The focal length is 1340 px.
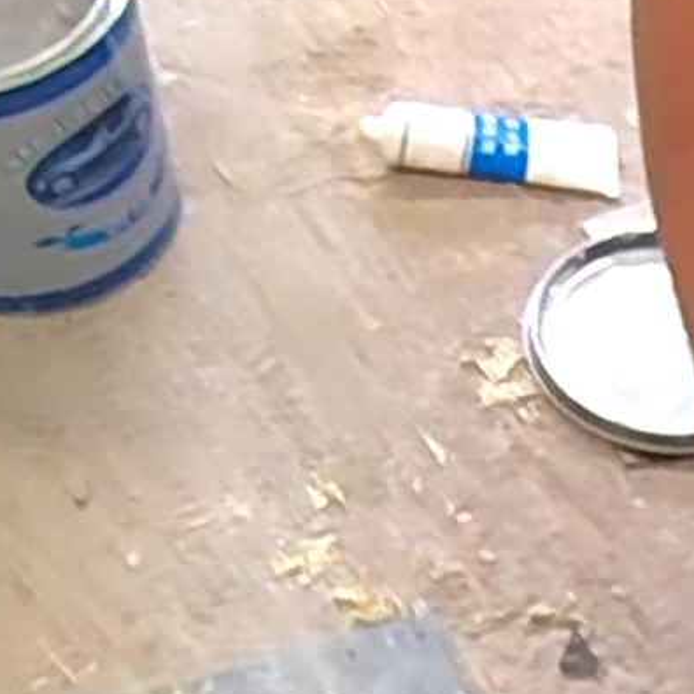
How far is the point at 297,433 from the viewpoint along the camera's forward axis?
67.5 centimetres

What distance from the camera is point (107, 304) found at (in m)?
0.737

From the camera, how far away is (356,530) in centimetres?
63.6

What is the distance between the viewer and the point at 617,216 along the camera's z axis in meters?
0.753

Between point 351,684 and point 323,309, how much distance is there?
22.2 centimetres

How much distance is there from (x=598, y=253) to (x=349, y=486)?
19.8cm

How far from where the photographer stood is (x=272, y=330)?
28.05 inches

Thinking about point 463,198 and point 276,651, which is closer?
point 276,651

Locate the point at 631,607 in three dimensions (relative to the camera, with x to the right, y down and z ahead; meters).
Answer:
(0.130, 0.118, 0.610)

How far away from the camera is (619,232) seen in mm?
743

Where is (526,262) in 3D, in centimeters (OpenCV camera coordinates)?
(9.9, -4.7, 74.2)

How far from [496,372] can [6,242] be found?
260 millimetres

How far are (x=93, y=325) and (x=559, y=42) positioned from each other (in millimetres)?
357

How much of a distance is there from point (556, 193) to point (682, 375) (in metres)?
0.151

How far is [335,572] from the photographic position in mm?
620

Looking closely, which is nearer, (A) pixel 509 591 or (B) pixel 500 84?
(A) pixel 509 591

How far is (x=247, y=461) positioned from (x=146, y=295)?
130 mm

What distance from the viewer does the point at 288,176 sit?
789 mm

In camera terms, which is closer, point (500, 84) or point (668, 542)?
point (668, 542)

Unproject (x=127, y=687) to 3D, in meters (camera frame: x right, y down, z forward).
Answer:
(-0.095, 0.148, 0.583)

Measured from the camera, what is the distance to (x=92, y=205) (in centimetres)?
68.7
